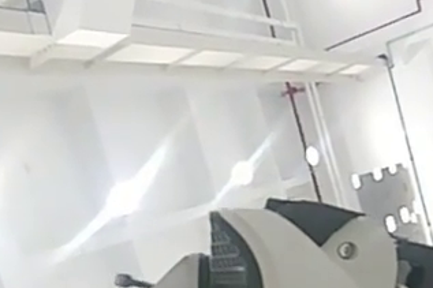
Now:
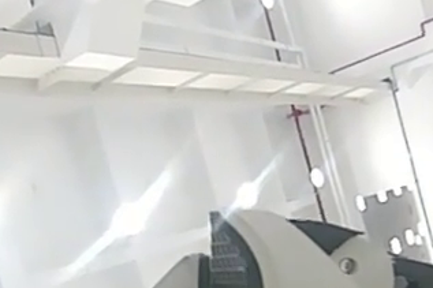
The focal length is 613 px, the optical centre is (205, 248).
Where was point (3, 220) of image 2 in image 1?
out of view
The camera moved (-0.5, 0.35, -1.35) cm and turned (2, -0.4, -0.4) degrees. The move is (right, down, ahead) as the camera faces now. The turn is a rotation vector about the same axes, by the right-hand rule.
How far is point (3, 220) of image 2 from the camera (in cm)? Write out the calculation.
Same point in image 1: out of view, so can't triangulate
Depth ~ 500.7 cm
